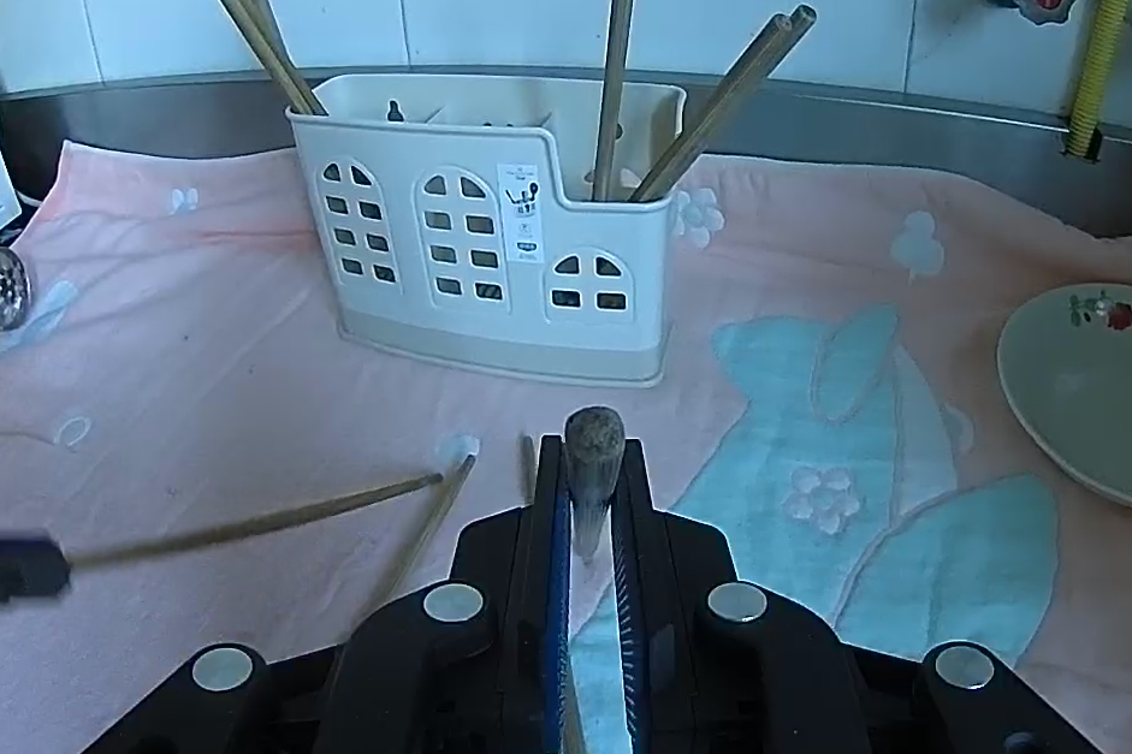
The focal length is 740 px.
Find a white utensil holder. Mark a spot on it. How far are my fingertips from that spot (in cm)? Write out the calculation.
Where the fingertips would meet: pixel (586, 480), depth ≈ 12.9 cm
White utensil holder: pixel (464, 236), depth ≈ 35.1 cm
Ahead = object depth - fingertip depth = 35.1 - 12.9 = 22.2 cm
Right of the fingertips ≈ -5.6 cm
Down from the fingertips ≈ -5.6 cm
Straight-line distance = √(ahead² + right² + down²) = √(22.2² + (-5.6)² + (-5.6)²) = 23.6 cm
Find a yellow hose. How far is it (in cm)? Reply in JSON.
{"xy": [1094, 100], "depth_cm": 36.9}
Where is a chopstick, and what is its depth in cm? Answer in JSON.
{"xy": [786, 30], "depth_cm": 23.7}
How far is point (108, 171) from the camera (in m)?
0.557
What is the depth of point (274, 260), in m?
0.494
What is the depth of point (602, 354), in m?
0.375
